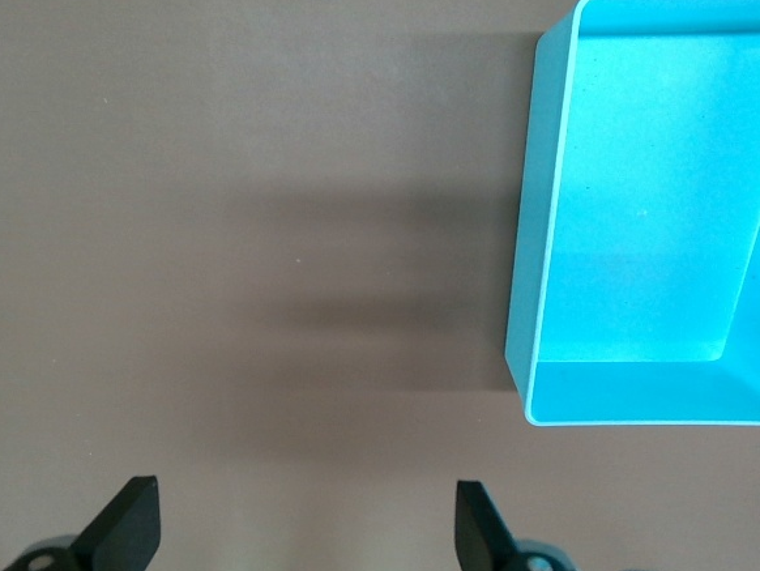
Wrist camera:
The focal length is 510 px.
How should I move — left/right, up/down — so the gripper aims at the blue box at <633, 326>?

Right by 0.301 m and up by 0.004 m.

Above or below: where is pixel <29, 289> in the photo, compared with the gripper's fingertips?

Above.

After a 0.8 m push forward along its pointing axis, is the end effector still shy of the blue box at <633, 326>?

No.

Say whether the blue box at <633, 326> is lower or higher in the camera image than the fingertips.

Higher.

